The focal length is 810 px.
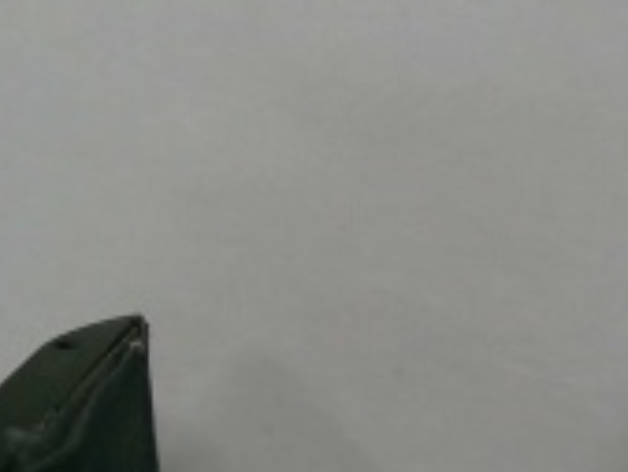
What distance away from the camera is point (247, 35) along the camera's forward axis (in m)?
0.150

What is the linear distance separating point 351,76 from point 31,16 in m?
0.061

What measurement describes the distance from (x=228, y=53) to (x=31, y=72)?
34 mm

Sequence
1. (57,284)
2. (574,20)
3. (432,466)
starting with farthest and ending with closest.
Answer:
(574,20) → (57,284) → (432,466)

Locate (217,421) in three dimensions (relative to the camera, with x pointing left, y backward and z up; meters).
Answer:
(0.013, -0.107, -0.025)

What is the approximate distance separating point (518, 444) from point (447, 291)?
0.025m

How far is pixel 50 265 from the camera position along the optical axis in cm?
12.4

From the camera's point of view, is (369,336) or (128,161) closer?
(369,336)

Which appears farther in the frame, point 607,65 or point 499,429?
point 607,65

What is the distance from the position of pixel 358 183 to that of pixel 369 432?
42 millimetres

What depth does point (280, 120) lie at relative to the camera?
0.137 meters

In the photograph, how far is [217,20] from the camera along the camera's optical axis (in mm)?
152

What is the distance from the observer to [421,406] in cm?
10.6

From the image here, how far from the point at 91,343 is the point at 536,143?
0.262 ft

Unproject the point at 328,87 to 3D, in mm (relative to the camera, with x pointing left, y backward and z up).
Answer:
(-3, -141, 25)

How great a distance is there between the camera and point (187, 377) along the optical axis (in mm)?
112

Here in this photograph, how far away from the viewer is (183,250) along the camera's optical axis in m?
0.124

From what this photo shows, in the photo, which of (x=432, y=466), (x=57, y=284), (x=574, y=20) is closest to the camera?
(x=432, y=466)

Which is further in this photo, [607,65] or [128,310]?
[607,65]

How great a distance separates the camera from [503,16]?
149 mm

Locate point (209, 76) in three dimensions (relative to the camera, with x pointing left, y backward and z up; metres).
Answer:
(0.017, -0.144, 0.027)

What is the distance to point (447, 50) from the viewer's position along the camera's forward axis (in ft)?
0.474

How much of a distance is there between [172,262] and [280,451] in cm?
3.5
